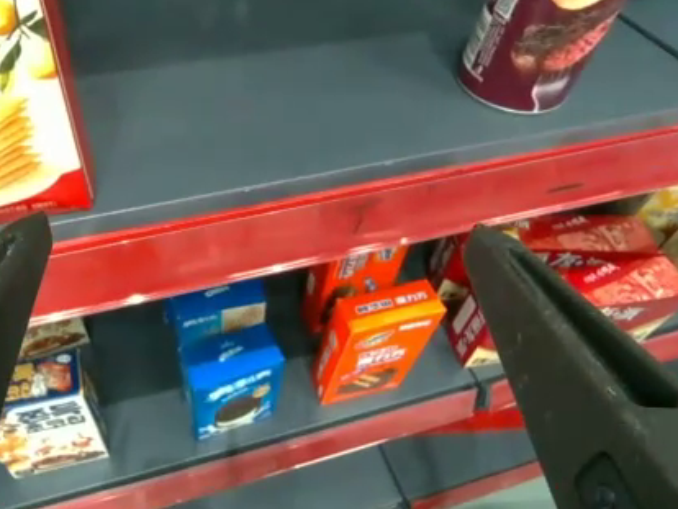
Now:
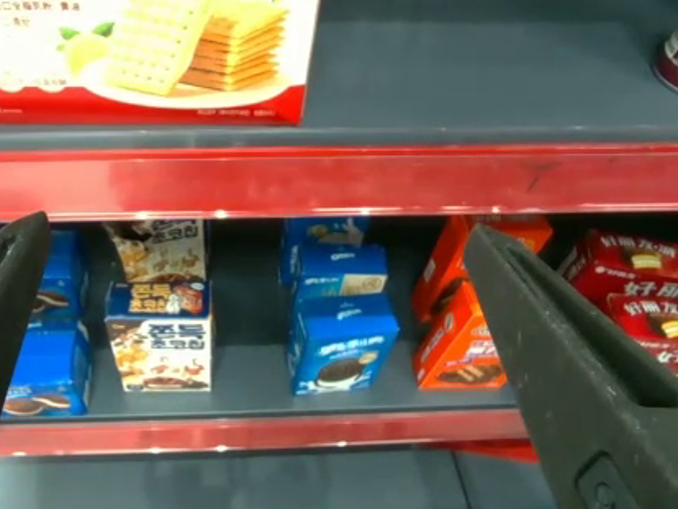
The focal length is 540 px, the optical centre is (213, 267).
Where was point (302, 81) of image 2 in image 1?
[75, 165]
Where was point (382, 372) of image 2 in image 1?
[283, 396]
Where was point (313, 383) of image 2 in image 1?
[213, 426]
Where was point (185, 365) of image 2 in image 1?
[72, 441]
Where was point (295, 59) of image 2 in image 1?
[57, 146]
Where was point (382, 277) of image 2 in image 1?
[261, 305]
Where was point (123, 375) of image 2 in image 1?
[7, 464]
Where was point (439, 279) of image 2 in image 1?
[321, 291]
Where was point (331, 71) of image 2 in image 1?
[127, 132]
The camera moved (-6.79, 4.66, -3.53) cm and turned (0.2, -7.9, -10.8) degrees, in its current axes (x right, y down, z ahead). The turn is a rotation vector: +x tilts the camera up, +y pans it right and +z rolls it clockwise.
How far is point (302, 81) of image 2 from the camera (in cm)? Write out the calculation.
In image 1: (75, 165)
Lens distortion: small
With the camera's turn undone = (75, 165) rotated by (-0.2, 7.9, 10.8) degrees = (172, 153)
Parallax in x = 172 − 302 = -130 px
Pixels from centre = 172 − 213 = -41 px
Depth = (focal length × move right − pixels from centre × move ahead) ÷ parallax = (540 × (-6.79) − (-41) × (-3.53)) ÷ (-130) = (-3666.6 − 144.73) ÷ (-130) = -3811.33 ÷ (-130) = 29.3 cm
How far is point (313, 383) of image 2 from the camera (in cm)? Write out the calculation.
In image 1: (213, 426)
Lens distortion: small
With the camera's turn undone = (213, 426) rotated by (-0.2, 7.9, 10.8) degrees = (257, 433)
Parallax in x = 257 − 313 = -56 px
Pixels from centre = 257 − 213 = 44 px
Depth = (focal length × move right − pixels from centre × move ahead) ÷ parallax = (540 × (-6.79) − 44 × (-3.53)) ÷ (-56) = (-3666.6 − (-155.32)) ÷ (-56) = -3511.28 ÷ (-56) = 62.7 cm
